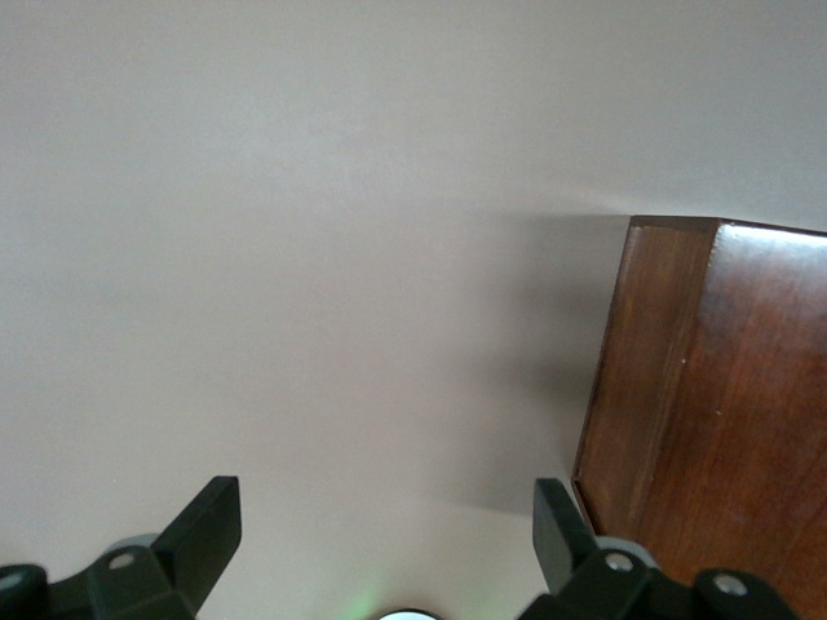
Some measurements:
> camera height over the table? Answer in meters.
0.614 m.
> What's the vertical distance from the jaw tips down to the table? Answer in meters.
0.467 m.
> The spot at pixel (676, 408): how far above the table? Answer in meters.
0.213 m.
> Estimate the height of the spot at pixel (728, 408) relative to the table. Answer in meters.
0.213 m.
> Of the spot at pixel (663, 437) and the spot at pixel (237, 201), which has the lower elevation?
The spot at pixel (237, 201).
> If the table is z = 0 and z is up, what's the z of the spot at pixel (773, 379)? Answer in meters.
0.214 m.
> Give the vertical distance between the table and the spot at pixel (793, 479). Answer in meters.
0.214 m.
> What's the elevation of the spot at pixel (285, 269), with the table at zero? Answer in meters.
0.000 m.
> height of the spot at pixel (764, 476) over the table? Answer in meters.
0.214 m.
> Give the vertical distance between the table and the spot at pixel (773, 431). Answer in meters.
0.214 m.
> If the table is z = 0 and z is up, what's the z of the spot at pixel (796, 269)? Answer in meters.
0.213 m.
